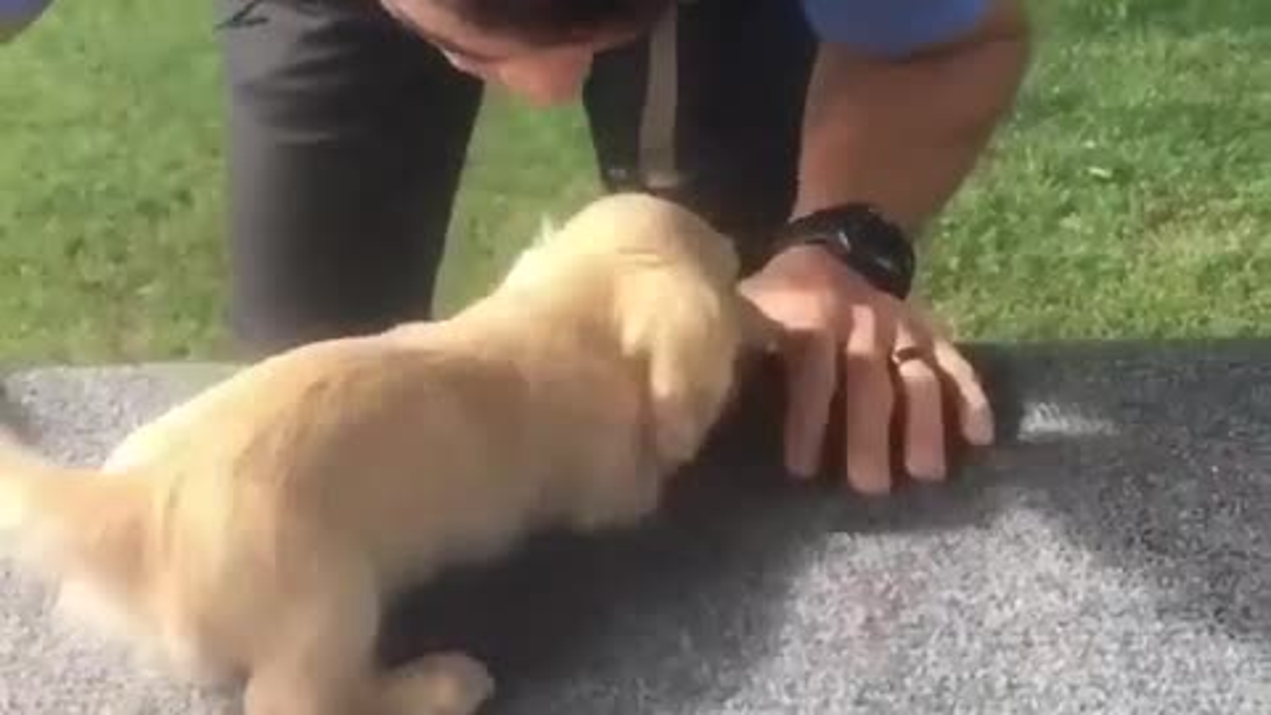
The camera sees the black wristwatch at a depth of 2.00 meters.
